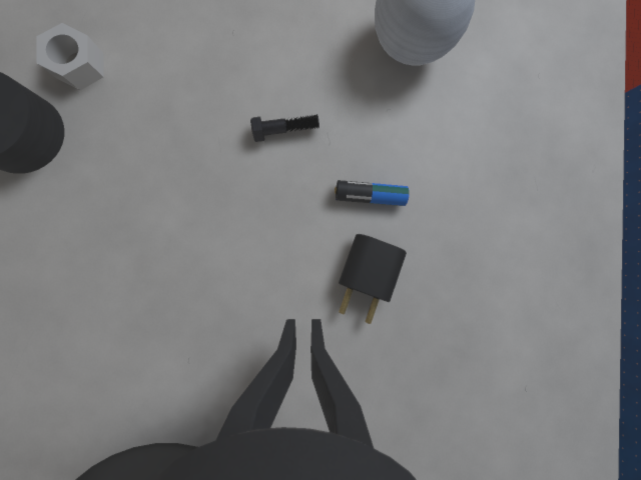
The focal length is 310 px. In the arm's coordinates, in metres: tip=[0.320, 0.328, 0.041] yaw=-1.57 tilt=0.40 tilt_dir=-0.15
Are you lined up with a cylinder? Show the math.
Cylinder: pixel (27, 128)
Going straight down, the gripper lands at: (303, 321)
Offset right in the picture ≈ -0.166 m
Offset up in the picture ≈ 0.125 m
Picture right, in the arm's axes = (cos(yaw), sin(yaw)) = (cos(-1.57), sin(-1.57)) = (0.001, -1.000)
Picture up, in the arm's axes = (-sin(yaw), cos(yaw)) = (1.000, 0.001)
Move = offset right * picture right + offset up * picture up = -0.166 * (0.001, -1.000) + 0.125 * (1.000, 0.001) = (0.125, 0.166) m
New position = tip + move = (0.320, 0.328) + (0.125, 0.166) = (0.445, 0.494) m
Distance to move = sqrt(0.125^2 + 0.166^2) = 0.208 m
Lined up (within 0.02 m)? 0.208 >= 0.02, so no
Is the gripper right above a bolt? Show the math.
Bolt: pixel (281, 126)
Going straight down, the gripper lands at: (303, 321)
Offset right in the picture ≈ -0.013 m
Offset up in the picture ≈ 0.135 m
Picture right, in the arm's axes = (cos(yaw), sin(yaw)) = (cos(-1.57), sin(-1.57)) = (0.001, -1.000)
Picture up, in the arm's axes = (-sin(yaw), cos(yaw)) = (1.000, 0.001)
Move = offset right * picture right + offset up * picture up = -0.013 * (0.001, -1.000) + 0.135 * (1.000, 0.001) = (0.135, 0.013) m
New position = tip + move = (0.320, 0.328) + (0.135, 0.013) = (0.455, 0.341) m
Distance to move = sqrt(0.135^2 + 0.013^2) = 0.136 m
Lined up (within 0.02 m)? 0.136 >= 0.02, so no
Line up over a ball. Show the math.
Ball: pixel (421, 27)
Going straight down, the gripper lands at: (303, 321)
Offset right in the picture ≈ 0.073 m
Offset up in the picture ≈ 0.181 m
Picture right, in the arm's axes = (cos(yaw), sin(yaw)) = (cos(-1.57), sin(-1.57)) = (0.001, -1.000)
Picture up, in the arm's axes = (-sin(yaw), cos(yaw)) = (1.000, 0.001)
Move = offset right * picture right + offset up * picture up = 0.073 * (0.001, -1.000) + 0.181 * (1.000, 0.001) = (0.181, -0.073) m
New position = tip + move = (0.320, 0.328) + (0.181, -0.073) = (0.501, 0.255) m
Distance to move = sqrt(0.181^2 + (-0.073)^2) = 0.195 m
Already lined up (within 0.02 m)? 0.195 >= 0.02, so no
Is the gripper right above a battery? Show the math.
Battery: pixel (372, 193)
Going straight down, the gripper lands at: (303, 321)
Offset right in the picture ≈ 0.048 m
Offset up in the picture ≈ 0.087 m
Picture right, in the arm's axes = (cos(yaw), sin(yaw)) = (cos(-1.57), sin(-1.57)) = (0.001, -1.000)
Picture up, in the arm's axes = (-sin(yaw), cos(yaw)) = (1.000, 0.001)
Move = offset right * picture right + offset up * picture up = 0.048 * (0.001, -1.000) + 0.087 * (1.000, 0.001) = (0.087, -0.048) m
New position = tip + move = (0.320, 0.328) + (0.087, -0.048) = (0.407, 0.280) m
Distance to move = sqrt(0.087^2 + (-0.048)^2) = 0.099 m
Lined up (within 0.02 m)? 0.099 >= 0.02, so no
